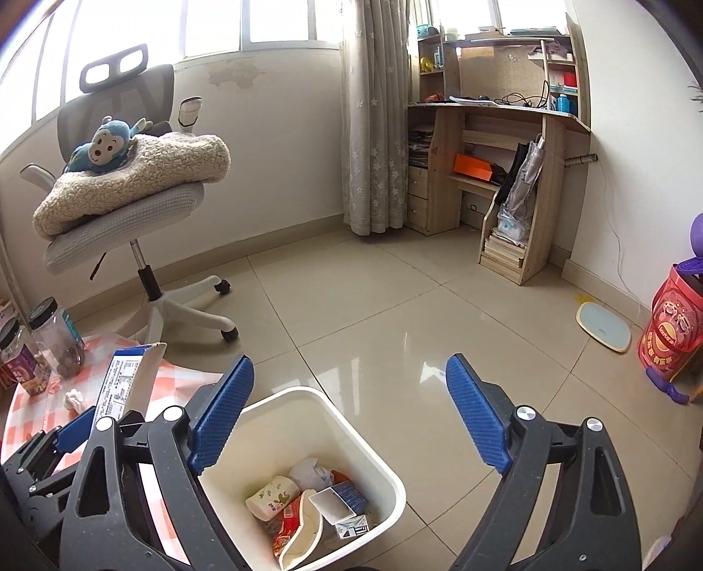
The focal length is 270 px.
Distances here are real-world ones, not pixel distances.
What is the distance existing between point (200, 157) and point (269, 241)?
0.885m

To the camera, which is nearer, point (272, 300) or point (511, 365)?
point (511, 365)

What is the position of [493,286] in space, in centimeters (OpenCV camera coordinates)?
(57.7, -0.5, 100.1)

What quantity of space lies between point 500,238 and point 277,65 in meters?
1.328

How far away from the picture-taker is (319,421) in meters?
0.356

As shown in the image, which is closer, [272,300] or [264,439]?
[264,439]

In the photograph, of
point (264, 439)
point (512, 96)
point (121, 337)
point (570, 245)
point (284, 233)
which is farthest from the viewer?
point (284, 233)

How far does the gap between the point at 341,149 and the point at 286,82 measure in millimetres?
461

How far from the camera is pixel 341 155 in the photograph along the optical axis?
1.238 meters

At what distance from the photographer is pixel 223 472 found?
1.017ft

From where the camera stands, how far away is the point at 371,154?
115.1cm

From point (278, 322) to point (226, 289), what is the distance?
330 mm

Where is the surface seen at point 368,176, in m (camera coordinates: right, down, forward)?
(0.078, -0.519, 1.193)

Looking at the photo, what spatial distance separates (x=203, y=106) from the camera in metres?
0.898

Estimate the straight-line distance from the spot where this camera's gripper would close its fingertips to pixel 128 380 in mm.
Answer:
155

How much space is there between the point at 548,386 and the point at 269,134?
1.502 metres

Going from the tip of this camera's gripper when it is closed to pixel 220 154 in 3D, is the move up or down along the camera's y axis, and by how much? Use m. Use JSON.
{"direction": "up", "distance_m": 0.349}

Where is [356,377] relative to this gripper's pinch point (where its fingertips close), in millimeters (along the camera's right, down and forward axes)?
(13, 200, 556)

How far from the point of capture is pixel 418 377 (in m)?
0.674

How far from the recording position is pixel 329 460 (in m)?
0.414

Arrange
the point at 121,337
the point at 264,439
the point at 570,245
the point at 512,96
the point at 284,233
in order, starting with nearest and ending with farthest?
the point at 264,439
the point at 121,337
the point at 512,96
the point at 570,245
the point at 284,233

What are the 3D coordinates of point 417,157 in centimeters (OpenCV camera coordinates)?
(34.1, -67.1, 126.0)

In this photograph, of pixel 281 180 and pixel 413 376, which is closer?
pixel 413 376

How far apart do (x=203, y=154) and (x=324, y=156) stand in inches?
36.69

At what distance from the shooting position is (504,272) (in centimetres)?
104.1

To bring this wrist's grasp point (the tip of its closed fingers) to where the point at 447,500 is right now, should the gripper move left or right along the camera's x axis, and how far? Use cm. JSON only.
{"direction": "right", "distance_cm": 19.0}

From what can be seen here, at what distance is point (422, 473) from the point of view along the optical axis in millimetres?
454
